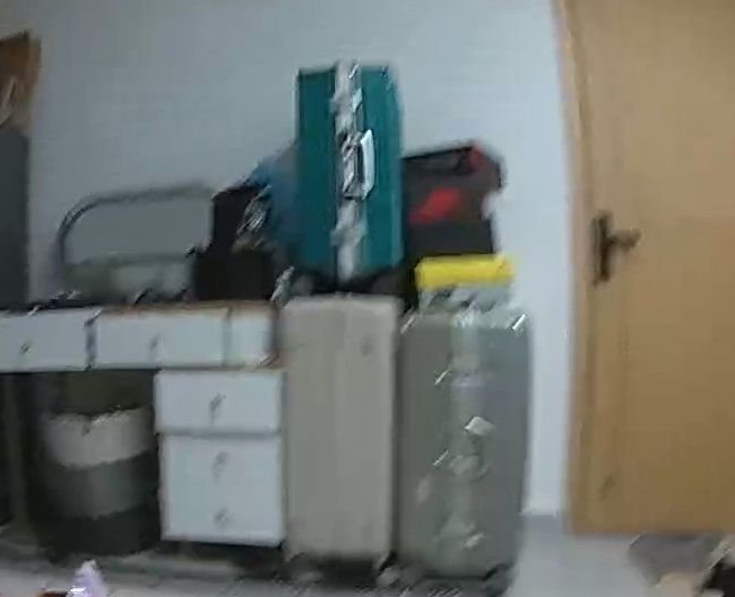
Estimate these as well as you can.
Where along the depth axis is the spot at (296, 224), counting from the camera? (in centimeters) 232.6
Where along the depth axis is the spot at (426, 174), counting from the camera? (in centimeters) 242.9
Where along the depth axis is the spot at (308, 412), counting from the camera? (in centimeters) 218.4
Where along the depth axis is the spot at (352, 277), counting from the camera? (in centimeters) 225.8
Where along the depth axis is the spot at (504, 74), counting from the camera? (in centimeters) 275.2
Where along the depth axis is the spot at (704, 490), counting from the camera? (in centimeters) 260.2
